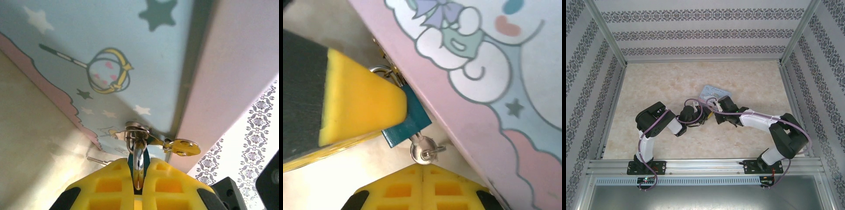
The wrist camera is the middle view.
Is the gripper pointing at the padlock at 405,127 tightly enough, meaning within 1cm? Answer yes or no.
no
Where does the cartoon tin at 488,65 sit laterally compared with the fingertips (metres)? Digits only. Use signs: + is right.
+0.021
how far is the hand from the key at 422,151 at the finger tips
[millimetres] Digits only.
13
